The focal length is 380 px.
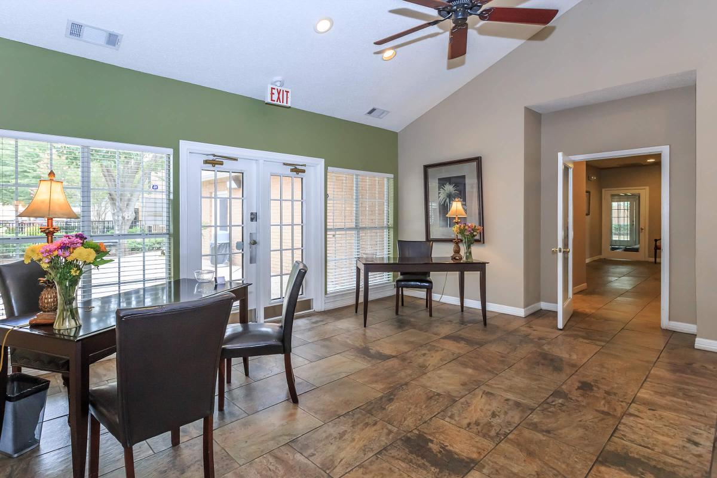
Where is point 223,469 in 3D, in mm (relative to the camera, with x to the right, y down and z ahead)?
(-684, 1172, 1946)

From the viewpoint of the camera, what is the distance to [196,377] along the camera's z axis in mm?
1744

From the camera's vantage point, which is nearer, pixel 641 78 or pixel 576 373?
pixel 576 373

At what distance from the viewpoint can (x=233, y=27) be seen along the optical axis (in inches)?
130

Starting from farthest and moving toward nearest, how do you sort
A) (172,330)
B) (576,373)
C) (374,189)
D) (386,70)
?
1. (374,189)
2. (386,70)
3. (576,373)
4. (172,330)

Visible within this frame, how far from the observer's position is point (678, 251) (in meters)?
4.22

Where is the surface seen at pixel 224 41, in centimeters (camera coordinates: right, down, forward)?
(-120, -177, 344)

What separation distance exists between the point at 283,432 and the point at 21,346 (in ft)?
4.69

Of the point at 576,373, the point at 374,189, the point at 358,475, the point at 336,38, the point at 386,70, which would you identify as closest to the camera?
the point at 358,475

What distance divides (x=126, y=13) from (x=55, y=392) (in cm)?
289

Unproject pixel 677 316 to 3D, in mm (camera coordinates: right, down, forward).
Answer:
(3522, 855, 4238)

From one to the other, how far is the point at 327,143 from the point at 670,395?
4293 mm

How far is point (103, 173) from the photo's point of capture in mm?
3373

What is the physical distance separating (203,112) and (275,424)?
312 centimetres

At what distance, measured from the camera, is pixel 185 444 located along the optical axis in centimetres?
218

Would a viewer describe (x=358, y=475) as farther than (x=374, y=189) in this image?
No

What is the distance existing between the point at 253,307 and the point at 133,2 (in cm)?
310

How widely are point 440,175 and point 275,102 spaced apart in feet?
8.43

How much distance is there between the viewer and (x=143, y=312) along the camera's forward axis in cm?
152

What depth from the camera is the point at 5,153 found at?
9.55 feet

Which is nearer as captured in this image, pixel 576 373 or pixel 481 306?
pixel 576 373

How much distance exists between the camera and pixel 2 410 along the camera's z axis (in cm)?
208

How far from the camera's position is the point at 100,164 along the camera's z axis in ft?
11.0
